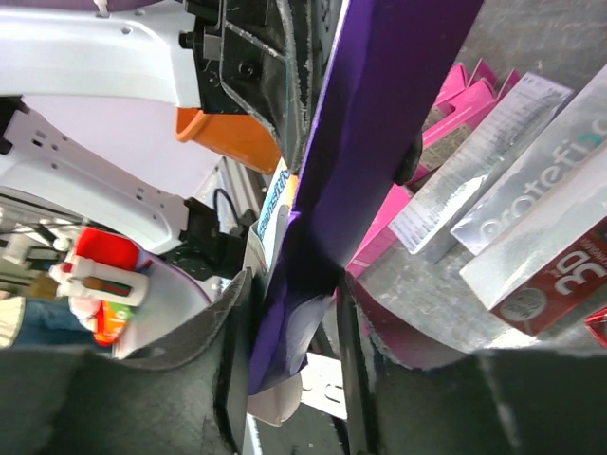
Between the point at column 178, row 64 and the point at column 395, row 299, the one more in the foreground is the point at column 178, row 64.
The straight-line distance between the point at column 395, row 299 and the point at column 488, row 77 is 0.22 meters.
The z-distance from the camera to the point at column 338, row 58 is 0.09 meters.
Going straight from the point at column 338, row 58 to the point at column 178, row 64 covers 0.19 meters.
